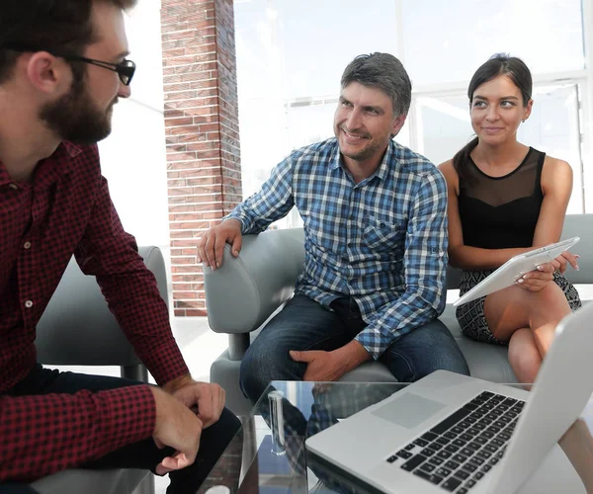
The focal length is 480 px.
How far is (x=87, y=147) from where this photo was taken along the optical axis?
40.8 inches

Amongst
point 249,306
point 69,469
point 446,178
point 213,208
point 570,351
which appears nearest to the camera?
point 570,351

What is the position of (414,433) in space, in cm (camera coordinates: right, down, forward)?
(17, 28, 72)

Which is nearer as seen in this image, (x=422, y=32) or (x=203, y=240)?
(x=203, y=240)

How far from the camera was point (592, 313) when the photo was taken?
1.44 feet

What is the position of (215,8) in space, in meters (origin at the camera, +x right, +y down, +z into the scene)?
(-0.65, -1.91, 3.88)

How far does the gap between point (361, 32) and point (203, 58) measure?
260 cm

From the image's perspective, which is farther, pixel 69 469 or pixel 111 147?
pixel 111 147

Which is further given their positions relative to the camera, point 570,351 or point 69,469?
point 69,469

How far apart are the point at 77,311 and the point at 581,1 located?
20.6 ft

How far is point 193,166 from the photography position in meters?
3.94

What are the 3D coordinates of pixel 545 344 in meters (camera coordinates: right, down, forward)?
(0.64, 0.25, 1.25)

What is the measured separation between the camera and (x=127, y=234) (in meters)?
1.11

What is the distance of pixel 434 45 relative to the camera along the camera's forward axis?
563 cm

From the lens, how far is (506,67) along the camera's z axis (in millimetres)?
1575

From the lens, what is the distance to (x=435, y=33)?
5.59 metres

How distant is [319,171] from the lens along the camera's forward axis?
164 cm

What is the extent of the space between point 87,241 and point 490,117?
1275mm

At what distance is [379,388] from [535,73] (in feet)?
18.5

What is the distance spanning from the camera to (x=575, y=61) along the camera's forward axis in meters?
5.45

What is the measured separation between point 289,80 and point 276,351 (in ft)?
17.2

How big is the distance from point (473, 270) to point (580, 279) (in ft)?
1.82

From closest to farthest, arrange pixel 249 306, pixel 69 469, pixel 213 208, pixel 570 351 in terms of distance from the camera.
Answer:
pixel 570 351 → pixel 69 469 → pixel 249 306 → pixel 213 208
